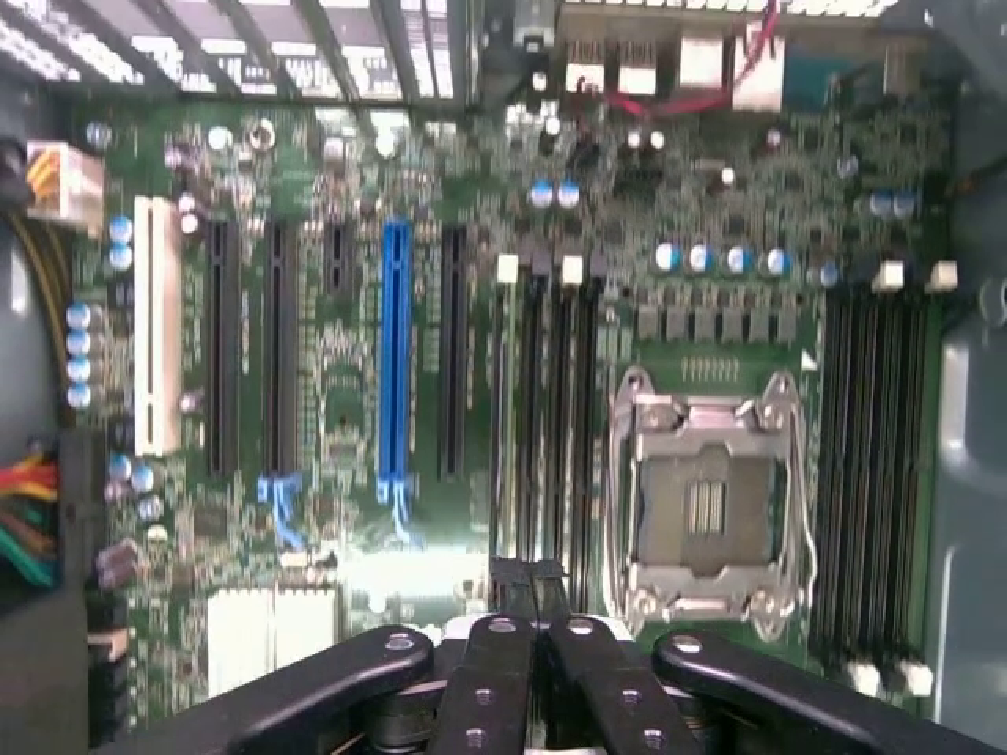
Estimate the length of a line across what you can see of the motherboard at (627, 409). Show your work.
Real size ≈ 31.8 cm
Endpoints: (76, 413), (933, 407)
Size in pixels = √((933 − 76)² + (413 − 407)²) = 857 px
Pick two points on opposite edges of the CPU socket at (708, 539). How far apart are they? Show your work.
Real size ≈ 8.4 cm
Endpoints: (706, 620), (713, 396)
Size in pixels = √((713 − 706)² + (620 − 396)²) = 224 px
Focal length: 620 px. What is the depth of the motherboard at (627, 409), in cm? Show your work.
Distance from the camera = focal length × real size / size in pixels = 620 × 31.8 / 857 = 23.0 cm
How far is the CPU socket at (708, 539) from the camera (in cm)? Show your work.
Distance from the camera = focal length × real size / size in pixels = 620 × 8.4 / 224 = 23.2 cm
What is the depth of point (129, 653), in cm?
22.5
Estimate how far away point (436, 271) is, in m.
0.22
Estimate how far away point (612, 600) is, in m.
0.23
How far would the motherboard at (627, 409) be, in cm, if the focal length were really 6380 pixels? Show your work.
Distance from the camera = focal length × real size / size in pixels = 6380 × 31.8 / 857 = 236.7 cm
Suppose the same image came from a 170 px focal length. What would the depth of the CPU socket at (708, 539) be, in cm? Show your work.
Distance from the camera = focal length × real size / size in pixels = 170 × 8.4 / 224 = 6.4 cm
